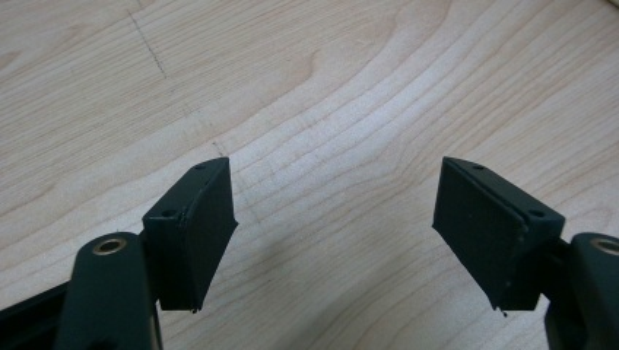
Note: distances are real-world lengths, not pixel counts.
### Quick check: how far is the spot at column 140, row 183 from the spot at column 495, row 129? Round it. Say it as you would aloud.
Sixteen centimetres

### Camera distance of the spot at column 54, row 45? Round it. Say it as you would aloud.
Seventeen centimetres

### is the camera less than 7 centimetres away from the spot at column 140, row 183
Return a boolean.
False

### From the camera's point of view, is the spot at column 573, row 124 or the spot at column 117, row 325 farther away?
The spot at column 573, row 124

### Which is closer: the spot at column 591, row 190, the spot at column 25, row 123?
The spot at column 591, row 190

